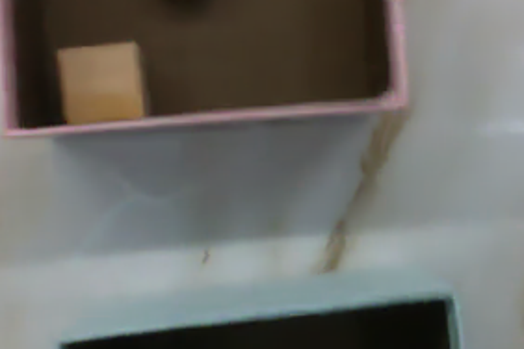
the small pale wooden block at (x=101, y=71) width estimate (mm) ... 32
